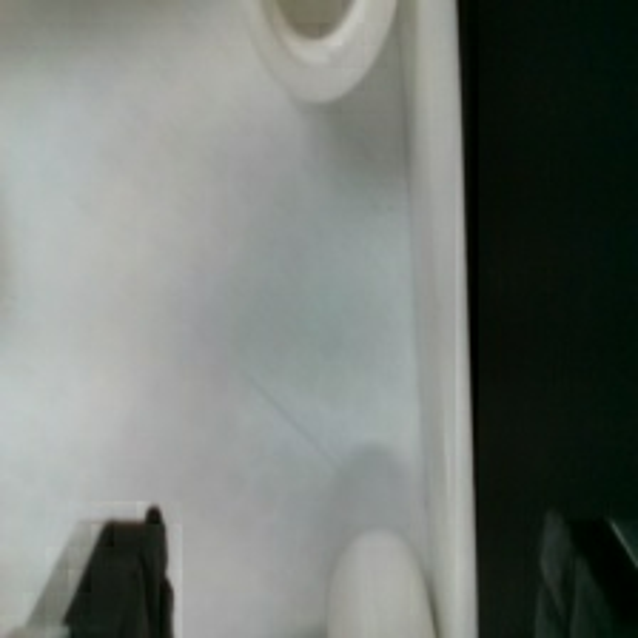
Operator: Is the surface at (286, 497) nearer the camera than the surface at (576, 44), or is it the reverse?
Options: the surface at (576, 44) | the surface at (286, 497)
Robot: the surface at (576, 44)
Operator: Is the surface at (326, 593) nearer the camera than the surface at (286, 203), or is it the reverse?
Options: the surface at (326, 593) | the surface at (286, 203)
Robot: the surface at (286, 203)
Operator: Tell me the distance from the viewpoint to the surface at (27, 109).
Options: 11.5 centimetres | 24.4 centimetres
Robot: 11.5 centimetres
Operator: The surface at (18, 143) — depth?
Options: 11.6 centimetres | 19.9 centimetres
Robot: 11.6 centimetres
